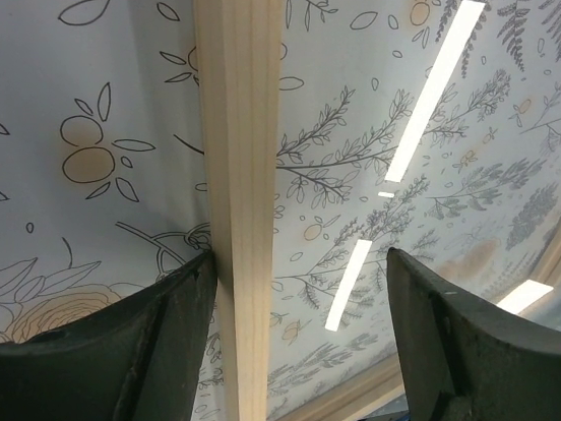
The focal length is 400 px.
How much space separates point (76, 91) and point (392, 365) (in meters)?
0.297

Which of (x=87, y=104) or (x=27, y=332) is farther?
(x=27, y=332)

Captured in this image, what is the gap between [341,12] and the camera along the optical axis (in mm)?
120

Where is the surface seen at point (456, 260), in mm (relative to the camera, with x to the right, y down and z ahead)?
(123, 35, 271)

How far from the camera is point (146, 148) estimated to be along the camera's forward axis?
11.6 centimetres

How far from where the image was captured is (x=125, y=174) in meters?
0.117

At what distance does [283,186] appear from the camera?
0.150 m

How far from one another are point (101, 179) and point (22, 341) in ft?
0.208

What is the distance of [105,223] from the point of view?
0.403ft

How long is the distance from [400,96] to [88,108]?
0.109 m

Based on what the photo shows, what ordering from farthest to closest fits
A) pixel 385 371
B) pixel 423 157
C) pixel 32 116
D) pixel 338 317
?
pixel 385 371 > pixel 338 317 > pixel 423 157 > pixel 32 116

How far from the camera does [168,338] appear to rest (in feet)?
0.319

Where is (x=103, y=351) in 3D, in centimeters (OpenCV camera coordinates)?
(-2.9, 2.3, 6.7)

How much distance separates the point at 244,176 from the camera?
116 millimetres

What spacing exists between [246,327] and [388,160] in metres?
0.092

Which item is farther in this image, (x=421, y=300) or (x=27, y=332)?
(x=27, y=332)

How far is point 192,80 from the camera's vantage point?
111 millimetres

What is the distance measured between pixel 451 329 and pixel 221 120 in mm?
75

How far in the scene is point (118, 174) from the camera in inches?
4.57

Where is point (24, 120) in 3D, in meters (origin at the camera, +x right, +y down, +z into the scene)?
(-0.061, -0.021, 0.097)

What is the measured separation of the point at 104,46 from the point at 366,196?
0.120m

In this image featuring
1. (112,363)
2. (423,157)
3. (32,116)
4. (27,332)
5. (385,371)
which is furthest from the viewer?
(385,371)

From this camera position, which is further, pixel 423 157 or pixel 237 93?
pixel 423 157
